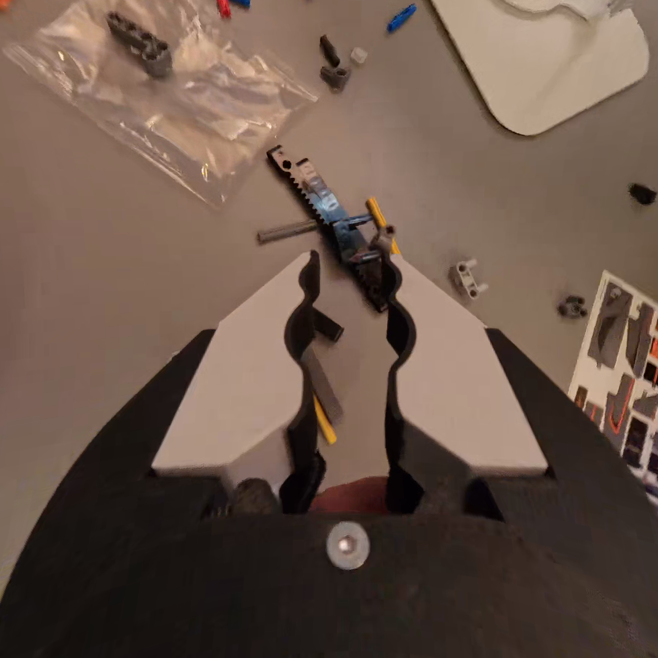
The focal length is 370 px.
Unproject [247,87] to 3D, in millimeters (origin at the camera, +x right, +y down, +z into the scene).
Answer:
(-42, -129, 185)

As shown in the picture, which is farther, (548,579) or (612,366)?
(612,366)

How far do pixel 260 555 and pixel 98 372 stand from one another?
0.152m

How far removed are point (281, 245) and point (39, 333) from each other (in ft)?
0.366

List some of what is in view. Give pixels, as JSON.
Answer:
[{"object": "torn clear plastic bag", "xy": [160, 80]}]

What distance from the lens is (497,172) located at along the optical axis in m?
0.222

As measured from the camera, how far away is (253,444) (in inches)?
2.73

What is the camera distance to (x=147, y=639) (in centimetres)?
4.7

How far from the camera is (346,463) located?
198 mm

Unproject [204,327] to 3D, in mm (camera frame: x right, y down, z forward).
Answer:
(-59, -2, 183)

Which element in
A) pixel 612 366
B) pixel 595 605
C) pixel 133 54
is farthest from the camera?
pixel 612 366

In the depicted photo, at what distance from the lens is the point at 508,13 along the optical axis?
0.723 feet

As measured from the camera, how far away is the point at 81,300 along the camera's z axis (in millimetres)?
171

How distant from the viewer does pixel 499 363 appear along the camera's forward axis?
3.26 inches

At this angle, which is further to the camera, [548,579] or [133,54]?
[133,54]

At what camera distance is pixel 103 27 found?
17.1 cm

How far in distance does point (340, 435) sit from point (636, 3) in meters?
0.398

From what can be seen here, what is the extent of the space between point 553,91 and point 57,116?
0.294 m
